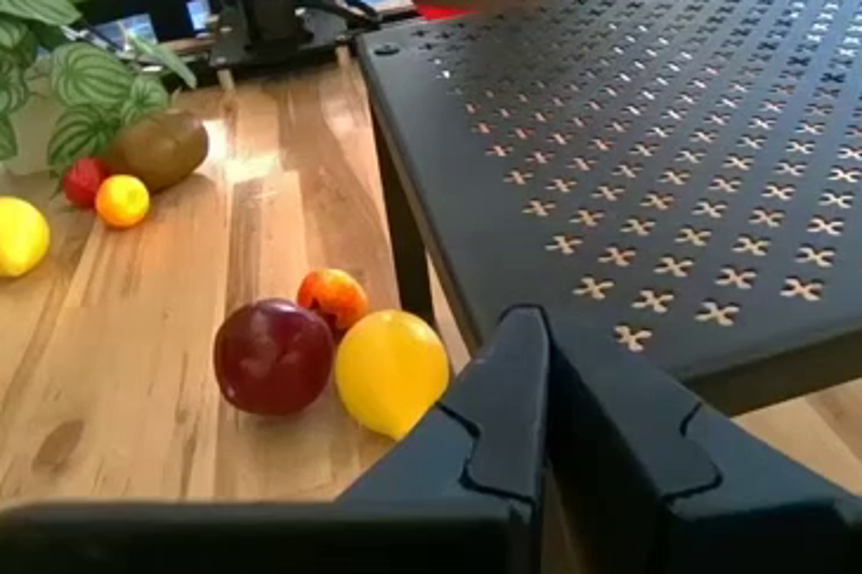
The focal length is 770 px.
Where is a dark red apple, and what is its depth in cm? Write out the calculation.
Pixel: (272, 343)
Edges: (213, 357), (331, 357)
Size in the image = 331 − 213 = 118 px
Actual size ≈ 4.7 cm
Distance from the camera = focal length × actual size ÷ size in the image = 770 × 4.7 ÷ 118 = 30.7 cm
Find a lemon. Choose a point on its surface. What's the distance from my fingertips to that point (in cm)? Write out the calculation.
Where the fingertips would meet: at (556, 336), depth ≈ 10.9 cm
Lemon: at (5, 235), depth ≈ 44.4 cm
Ahead = object depth − fingertip depth = 44.4 − 10.9 = 33.5 cm
Right of the fingertips ≈ -28.9 cm
Down from the fingertips ≈ -0.2 cm
Total distance = √(ahead² + right² + down²) = √(33.5² + (-28.9)² + (-0.2)²) = 44.2 cm
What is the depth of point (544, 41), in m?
0.262
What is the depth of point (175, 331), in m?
0.389
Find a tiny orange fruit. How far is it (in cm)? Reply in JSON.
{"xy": [121, 201], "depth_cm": 48.8}
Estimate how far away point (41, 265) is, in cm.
46.8
